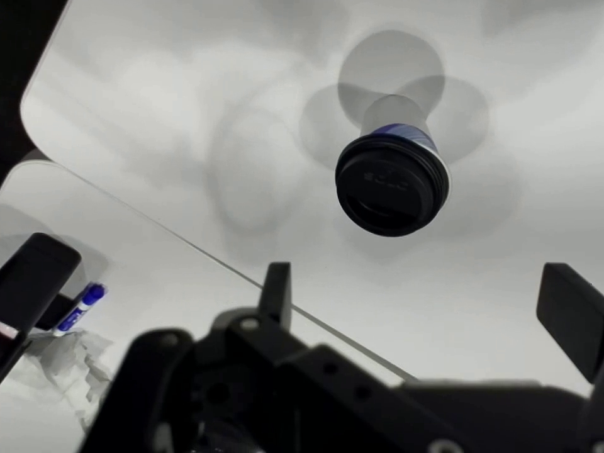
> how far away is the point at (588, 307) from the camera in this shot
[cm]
12.5
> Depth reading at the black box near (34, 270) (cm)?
48.6
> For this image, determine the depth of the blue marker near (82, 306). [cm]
56.8
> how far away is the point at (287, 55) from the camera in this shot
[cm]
36.1
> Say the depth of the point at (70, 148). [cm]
44.0
